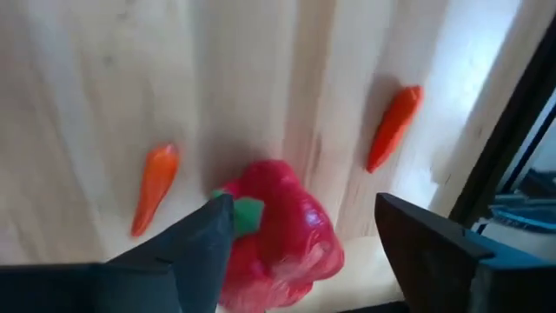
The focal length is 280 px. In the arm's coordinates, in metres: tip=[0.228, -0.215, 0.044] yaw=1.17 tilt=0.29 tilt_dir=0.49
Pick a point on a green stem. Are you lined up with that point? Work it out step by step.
Green stem: at (248, 210)
Where the gripper would land: (302, 186)
Error right in the image ≈ -0.023 m
Error up in the image ≈ -0.012 m
Image right, in the arm's axes = (cos(yaw), sin(yaw)) = (cos(1.17), sin(1.17)) = (0.390, 0.921)
Image up, in the arm's axes = (-sin(yaw), cos(yaw)) = (-0.921, 0.390)
Move = error right × image right + error up × image up = -0.023 × (0.390, 0.921) + (-0.012) × (-0.921, 0.390) = (0.002, -0.026) m
Goal = tip + move = (0.228, -0.215) + (0.002, -0.026) = (0.230, -0.241) m
Length of the move = √(0.002² + (-0.026)²) = 0.026 m
Lined up (within 0.02 m)? 0.026 ≥ 0.02, so no
